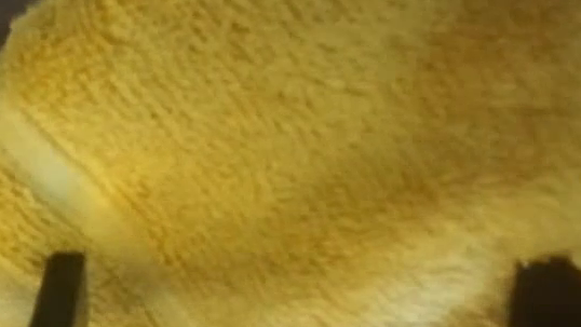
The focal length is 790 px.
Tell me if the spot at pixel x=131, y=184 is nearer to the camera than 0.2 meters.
yes
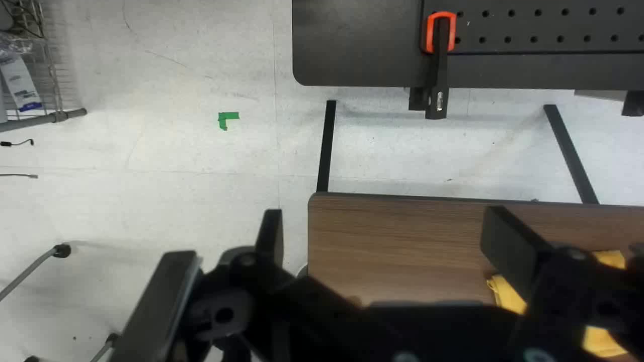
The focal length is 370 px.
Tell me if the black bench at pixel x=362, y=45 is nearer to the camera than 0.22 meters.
no
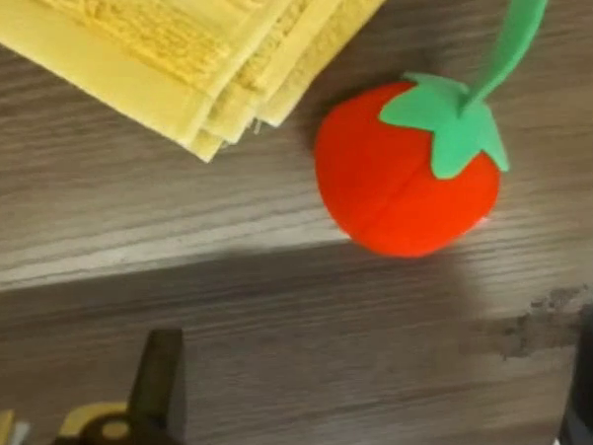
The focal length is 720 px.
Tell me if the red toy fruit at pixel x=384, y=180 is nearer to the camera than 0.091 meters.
no
